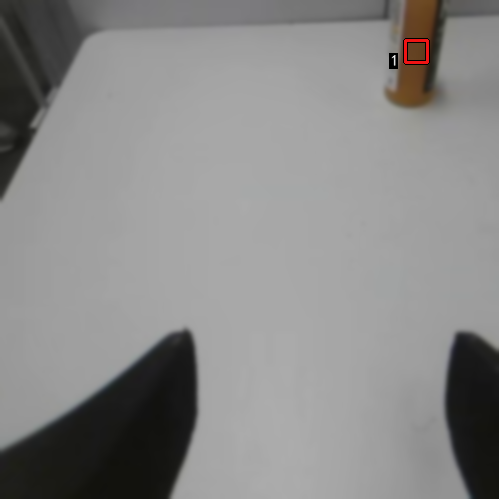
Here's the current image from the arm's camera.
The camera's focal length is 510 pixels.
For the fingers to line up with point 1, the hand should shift 10 centimeters right.
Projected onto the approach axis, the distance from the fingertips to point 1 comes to 42 centimeters.
